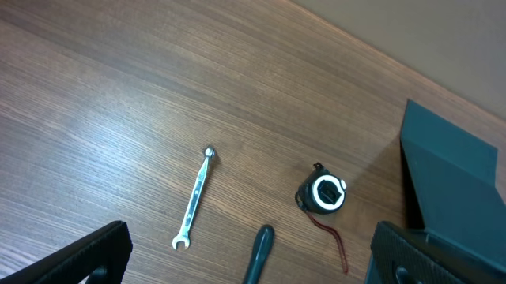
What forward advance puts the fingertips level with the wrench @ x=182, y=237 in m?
About 0.152 m
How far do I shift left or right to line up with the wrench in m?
0.084 m to the left
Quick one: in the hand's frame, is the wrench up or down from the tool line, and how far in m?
0.163 m down
